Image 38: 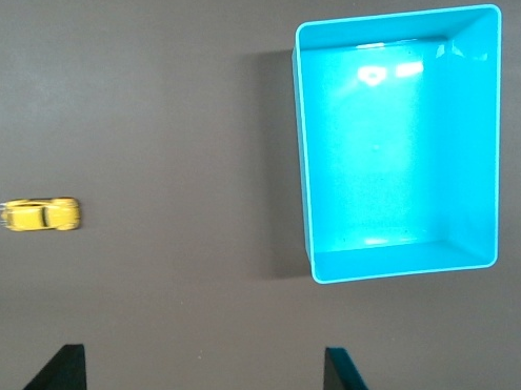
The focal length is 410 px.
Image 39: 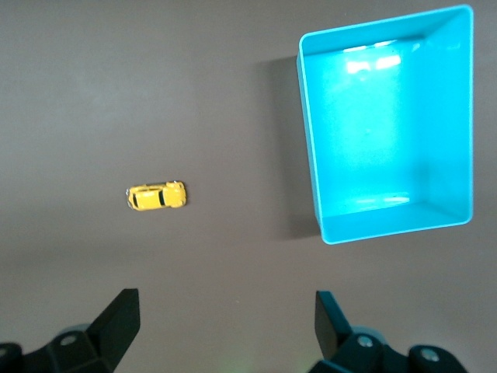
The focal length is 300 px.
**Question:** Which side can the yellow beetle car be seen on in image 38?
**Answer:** left

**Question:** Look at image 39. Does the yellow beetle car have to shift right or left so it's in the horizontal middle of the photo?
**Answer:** right

